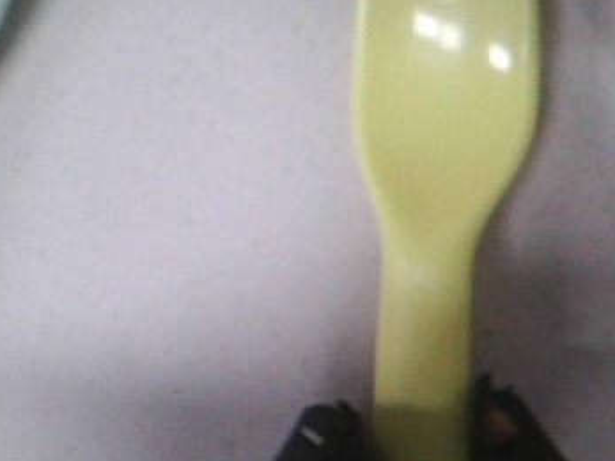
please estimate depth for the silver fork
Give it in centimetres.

No silver fork in view, so I can't say.

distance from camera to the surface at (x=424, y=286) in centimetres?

About 11.1cm.

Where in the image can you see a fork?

(x=440, y=181)

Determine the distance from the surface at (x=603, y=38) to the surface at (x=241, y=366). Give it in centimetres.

About 7.1cm.

